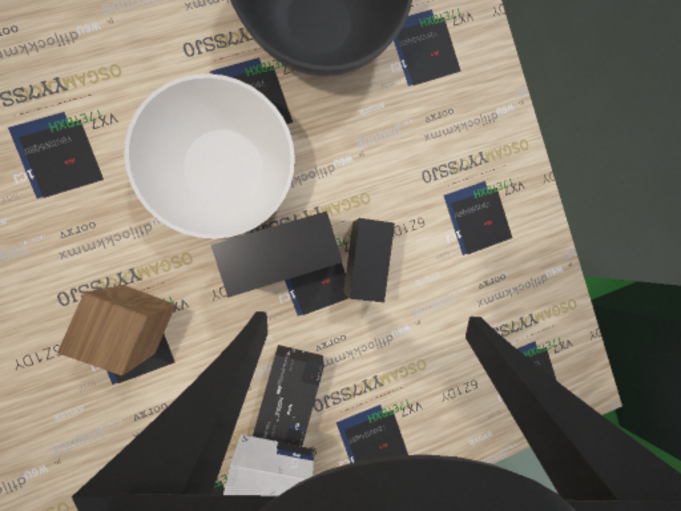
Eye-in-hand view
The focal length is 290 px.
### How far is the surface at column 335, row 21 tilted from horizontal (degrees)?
about 0°

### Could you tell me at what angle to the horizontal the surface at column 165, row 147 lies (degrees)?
about 47°

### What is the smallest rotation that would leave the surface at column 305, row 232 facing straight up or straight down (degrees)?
about 0°

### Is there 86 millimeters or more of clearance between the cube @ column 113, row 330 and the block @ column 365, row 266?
yes

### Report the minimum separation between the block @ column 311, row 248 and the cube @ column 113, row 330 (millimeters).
about 60 millimeters

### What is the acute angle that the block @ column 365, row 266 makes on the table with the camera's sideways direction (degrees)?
about 83°

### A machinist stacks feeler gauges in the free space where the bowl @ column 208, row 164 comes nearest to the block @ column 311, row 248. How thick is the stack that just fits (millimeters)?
about 4 millimeters

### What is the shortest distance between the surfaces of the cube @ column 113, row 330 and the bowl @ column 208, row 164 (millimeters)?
about 63 millimeters

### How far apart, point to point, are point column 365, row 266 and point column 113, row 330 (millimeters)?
about 187 millimeters

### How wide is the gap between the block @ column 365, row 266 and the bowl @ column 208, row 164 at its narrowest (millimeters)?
about 59 millimeters

